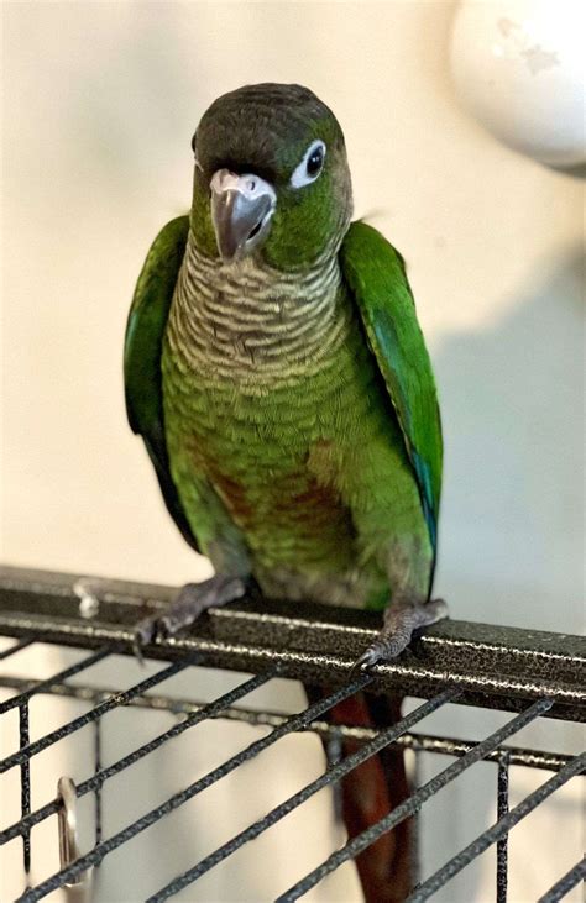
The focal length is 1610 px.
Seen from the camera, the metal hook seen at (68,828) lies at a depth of thirty-six centimetres.
